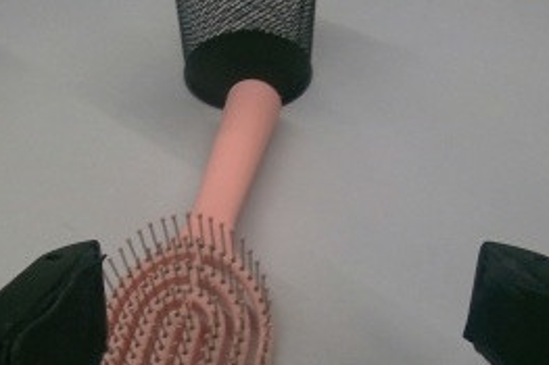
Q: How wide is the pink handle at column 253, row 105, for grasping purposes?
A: 0.9in
